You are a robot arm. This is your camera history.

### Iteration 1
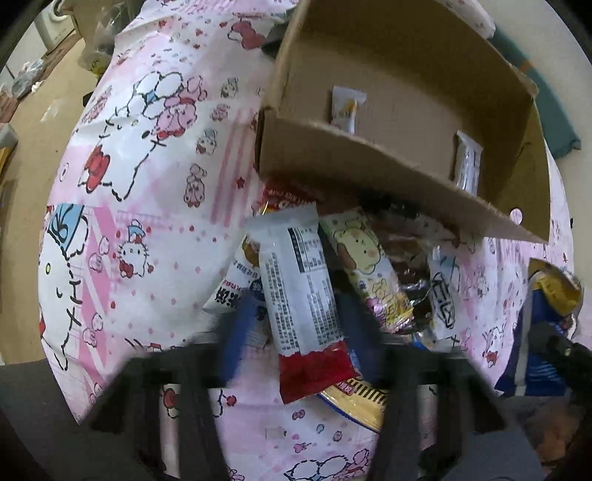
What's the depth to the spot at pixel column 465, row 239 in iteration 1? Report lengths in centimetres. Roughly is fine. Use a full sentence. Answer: Along the camera's viewing axis, the spot at pixel column 465, row 239 in iteration 1 is 20 centimeters out.

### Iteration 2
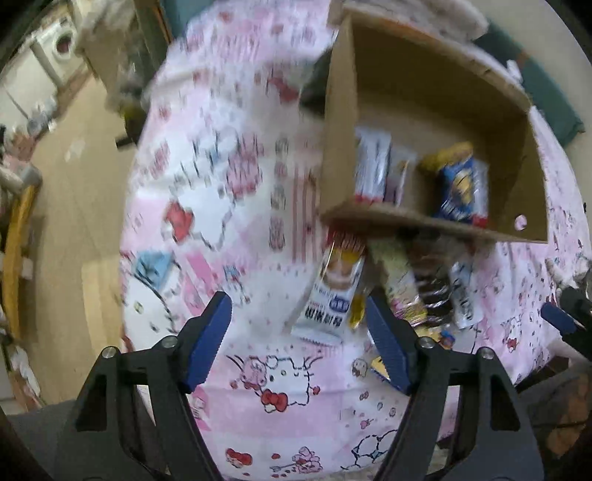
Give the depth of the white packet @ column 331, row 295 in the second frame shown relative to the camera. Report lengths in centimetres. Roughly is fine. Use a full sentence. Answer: The depth at the white packet @ column 331, row 295 in the second frame shown is 18 centimeters.
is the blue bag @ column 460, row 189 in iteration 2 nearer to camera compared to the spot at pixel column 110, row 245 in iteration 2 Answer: yes
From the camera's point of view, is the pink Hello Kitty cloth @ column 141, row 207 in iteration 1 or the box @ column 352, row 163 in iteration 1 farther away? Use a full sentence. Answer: When the box @ column 352, row 163 in iteration 1 and the pink Hello Kitty cloth @ column 141, row 207 in iteration 1 are compared by camera distance, the farther is the pink Hello Kitty cloth.
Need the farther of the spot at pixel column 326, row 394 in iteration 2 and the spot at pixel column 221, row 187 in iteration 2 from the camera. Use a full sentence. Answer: Between the spot at pixel column 326, row 394 in iteration 2 and the spot at pixel column 221, row 187 in iteration 2, the more distant from the lens is the spot at pixel column 221, row 187 in iteration 2.
